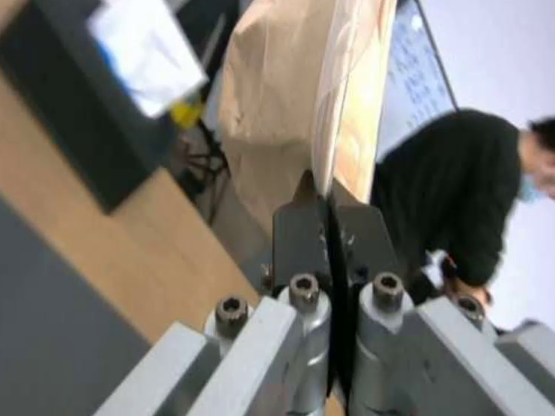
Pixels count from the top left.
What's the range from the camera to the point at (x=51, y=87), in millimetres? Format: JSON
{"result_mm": 421}
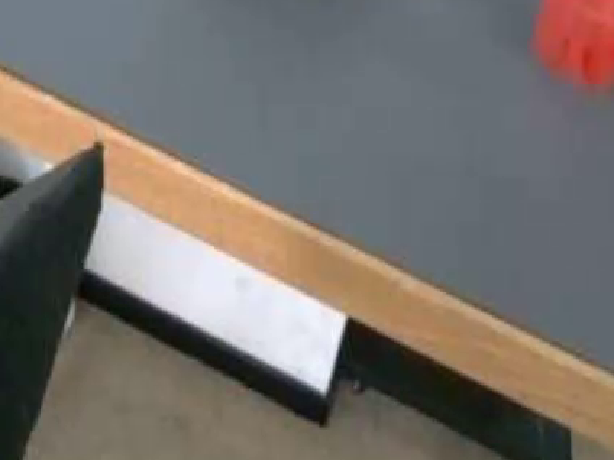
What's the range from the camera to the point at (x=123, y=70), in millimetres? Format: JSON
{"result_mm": 319}
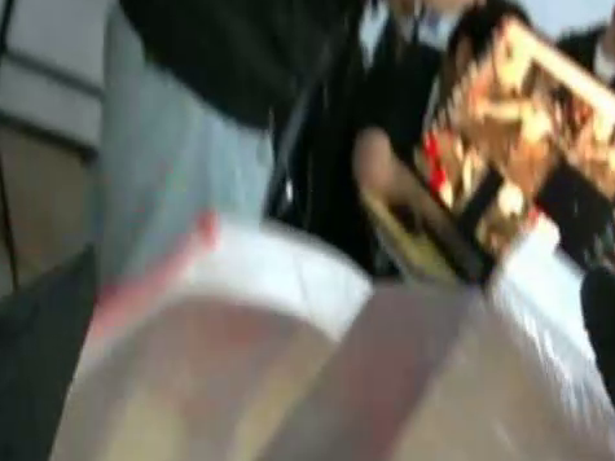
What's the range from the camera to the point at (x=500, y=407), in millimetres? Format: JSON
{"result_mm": 388}
